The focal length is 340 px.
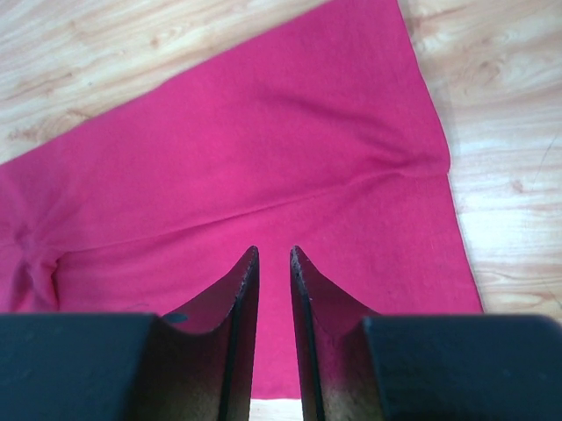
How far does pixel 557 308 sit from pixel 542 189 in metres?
0.08

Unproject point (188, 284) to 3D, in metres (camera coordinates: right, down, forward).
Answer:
(-0.087, 0.074, 0.333)

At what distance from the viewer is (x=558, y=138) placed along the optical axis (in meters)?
0.20

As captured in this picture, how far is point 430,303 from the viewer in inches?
10.05

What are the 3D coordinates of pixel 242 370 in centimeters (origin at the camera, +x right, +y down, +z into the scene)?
(-0.8, 3.9, 8.1)

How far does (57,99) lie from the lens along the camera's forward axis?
1.093ft

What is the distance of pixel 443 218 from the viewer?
23.7 centimetres

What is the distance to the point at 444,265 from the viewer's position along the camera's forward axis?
245 millimetres

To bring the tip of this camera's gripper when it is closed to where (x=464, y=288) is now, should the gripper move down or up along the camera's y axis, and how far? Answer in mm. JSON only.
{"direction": "down", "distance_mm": 37}

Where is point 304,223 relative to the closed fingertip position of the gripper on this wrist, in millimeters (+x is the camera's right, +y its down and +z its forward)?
(23, -9, 125)

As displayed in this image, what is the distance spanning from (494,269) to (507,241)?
22 millimetres

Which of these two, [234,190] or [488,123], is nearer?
[488,123]

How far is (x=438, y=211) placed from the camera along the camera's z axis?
9.34 inches

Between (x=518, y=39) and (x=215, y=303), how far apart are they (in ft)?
0.75

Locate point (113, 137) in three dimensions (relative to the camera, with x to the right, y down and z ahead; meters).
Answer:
(-0.153, -0.068, 0.317)

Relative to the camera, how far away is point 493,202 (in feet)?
0.74

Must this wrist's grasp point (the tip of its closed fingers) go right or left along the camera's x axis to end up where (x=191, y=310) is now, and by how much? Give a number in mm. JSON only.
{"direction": "left", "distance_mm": 19}

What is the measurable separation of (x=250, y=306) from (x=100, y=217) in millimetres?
303

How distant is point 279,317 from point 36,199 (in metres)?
0.30

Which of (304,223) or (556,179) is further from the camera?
(304,223)

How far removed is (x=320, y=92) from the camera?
243 mm

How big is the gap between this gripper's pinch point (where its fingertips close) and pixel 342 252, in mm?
132

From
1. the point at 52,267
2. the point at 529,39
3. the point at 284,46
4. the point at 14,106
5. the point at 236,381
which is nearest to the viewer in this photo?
the point at 236,381

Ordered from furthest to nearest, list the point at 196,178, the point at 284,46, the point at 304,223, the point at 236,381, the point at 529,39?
the point at 196,178
the point at 304,223
the point at 284,46
the point at 529,39
the point at 236,381

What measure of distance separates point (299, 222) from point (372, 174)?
0.07 meters

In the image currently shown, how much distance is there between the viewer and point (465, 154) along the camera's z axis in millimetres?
223

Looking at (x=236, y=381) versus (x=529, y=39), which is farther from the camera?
(x=529, y=39)
